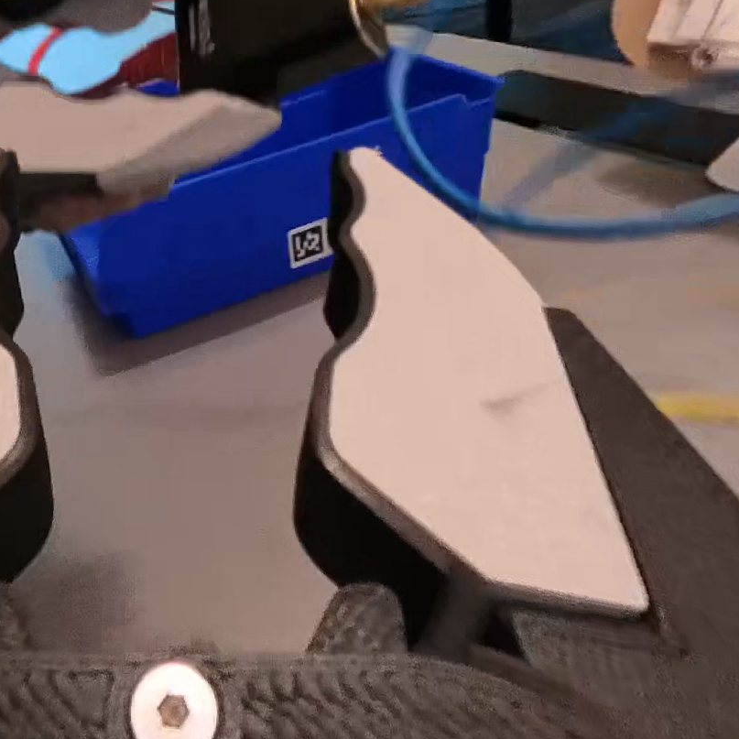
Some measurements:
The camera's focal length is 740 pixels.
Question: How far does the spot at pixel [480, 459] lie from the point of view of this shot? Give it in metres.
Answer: 0.081 m.

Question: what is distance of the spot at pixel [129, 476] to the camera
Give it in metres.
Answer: 0.376 m.

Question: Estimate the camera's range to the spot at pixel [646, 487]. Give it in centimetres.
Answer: 8.3 cm.

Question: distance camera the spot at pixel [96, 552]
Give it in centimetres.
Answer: 34.1 cm.

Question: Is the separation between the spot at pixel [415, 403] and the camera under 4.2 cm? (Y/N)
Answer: N.

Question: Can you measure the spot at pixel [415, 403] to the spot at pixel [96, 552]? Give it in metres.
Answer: 0.298 m.

